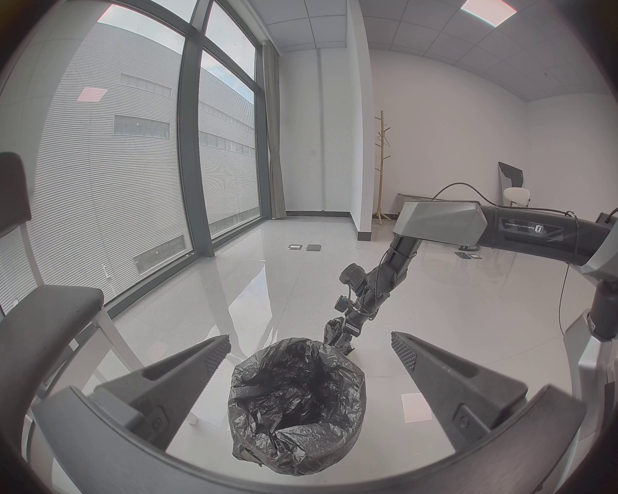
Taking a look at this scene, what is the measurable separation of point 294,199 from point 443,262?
7.702 ft

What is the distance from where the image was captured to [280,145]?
258.0cm

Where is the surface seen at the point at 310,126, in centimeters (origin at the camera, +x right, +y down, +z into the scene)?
(2.5, -191.3, 242.6)

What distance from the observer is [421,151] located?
7.133 feet

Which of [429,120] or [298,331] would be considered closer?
[298,331]

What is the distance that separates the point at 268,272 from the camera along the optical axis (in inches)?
44.50

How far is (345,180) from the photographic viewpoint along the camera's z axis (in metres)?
2.667

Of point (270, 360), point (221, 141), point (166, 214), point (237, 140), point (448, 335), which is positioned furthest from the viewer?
point (237, 140)

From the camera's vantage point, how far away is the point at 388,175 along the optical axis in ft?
7.879

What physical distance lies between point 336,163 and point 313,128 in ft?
2.232

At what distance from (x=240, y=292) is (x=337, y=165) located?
8.023ft

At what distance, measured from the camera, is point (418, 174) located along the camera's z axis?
231.2cm

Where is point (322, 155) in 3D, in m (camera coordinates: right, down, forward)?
(0.218, -1.456, 2.579)

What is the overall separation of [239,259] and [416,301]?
4.070 feet

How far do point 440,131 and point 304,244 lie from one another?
2.758 metres

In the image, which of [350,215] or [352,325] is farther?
[350,215]

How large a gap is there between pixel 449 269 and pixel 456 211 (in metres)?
1.259

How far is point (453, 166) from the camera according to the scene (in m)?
2.149

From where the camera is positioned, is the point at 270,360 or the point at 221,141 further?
the point at 221,141

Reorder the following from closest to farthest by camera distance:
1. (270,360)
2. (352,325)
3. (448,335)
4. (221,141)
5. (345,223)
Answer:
(270,360)
(352,325)
(448,335)
(221,141)
(345,223)

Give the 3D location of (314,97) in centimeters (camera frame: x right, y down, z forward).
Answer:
(9.4, -237.4, 224.0)

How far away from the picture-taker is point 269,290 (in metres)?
0.936

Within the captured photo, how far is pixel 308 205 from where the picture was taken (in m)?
2.904
